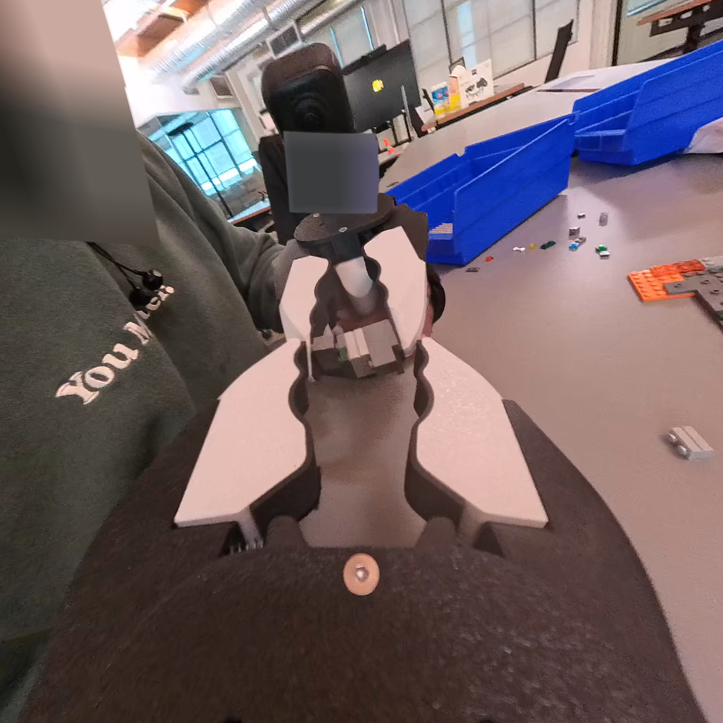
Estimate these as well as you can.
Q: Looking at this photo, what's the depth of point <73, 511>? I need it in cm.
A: 15.4 cm
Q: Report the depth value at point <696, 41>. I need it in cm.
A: 240.6 cm
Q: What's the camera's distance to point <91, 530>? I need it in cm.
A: 15.8 cm
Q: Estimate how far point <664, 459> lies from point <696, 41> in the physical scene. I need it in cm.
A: 423.5 cm
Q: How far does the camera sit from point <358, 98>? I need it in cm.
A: 485.1 cm
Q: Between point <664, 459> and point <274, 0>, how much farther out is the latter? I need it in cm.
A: 414.5 cm
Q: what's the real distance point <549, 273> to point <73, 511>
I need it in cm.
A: 45.0 cm
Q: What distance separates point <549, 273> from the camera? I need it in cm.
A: 35.1 cm
